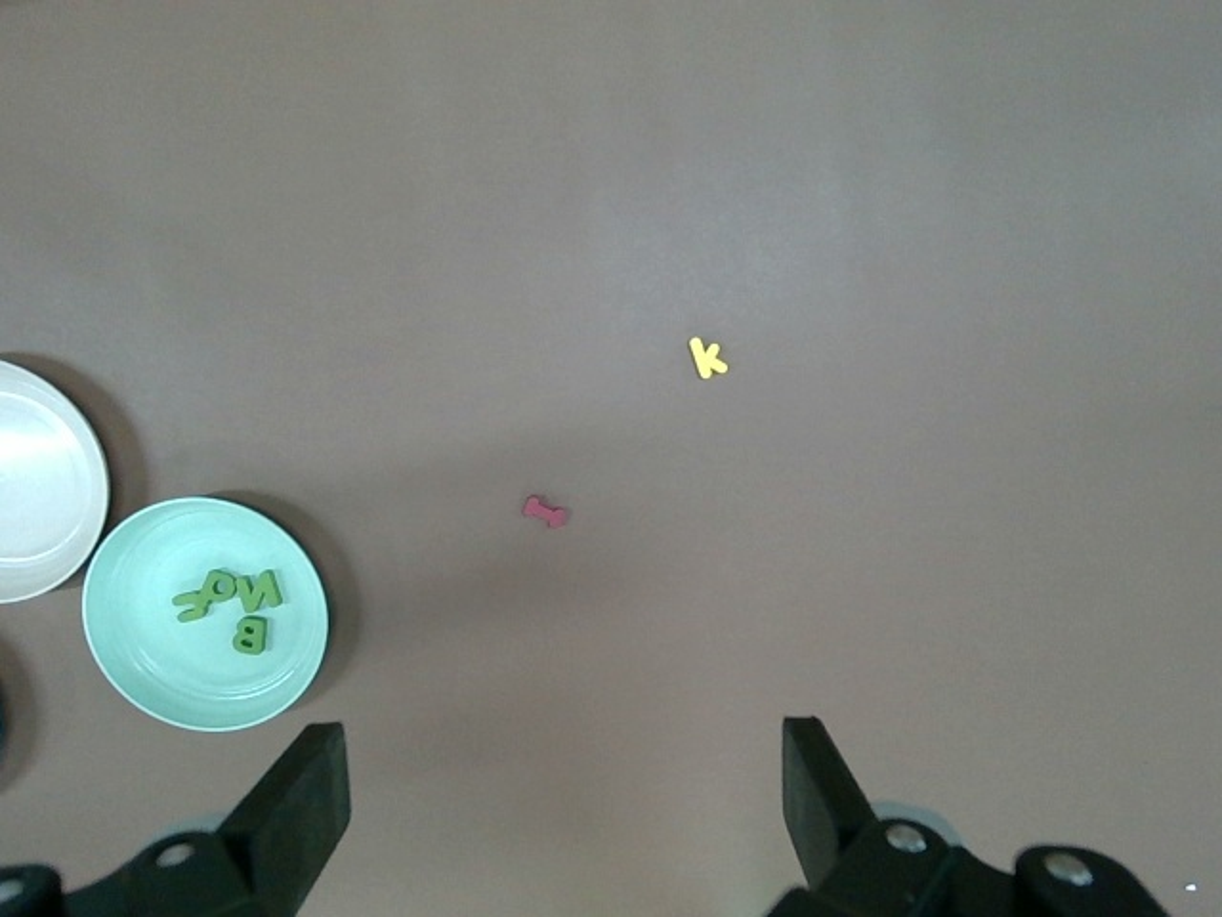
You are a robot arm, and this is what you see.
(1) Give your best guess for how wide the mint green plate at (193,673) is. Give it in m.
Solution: 0.198 metres
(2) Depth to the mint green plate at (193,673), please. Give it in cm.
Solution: 62.2 centimetres
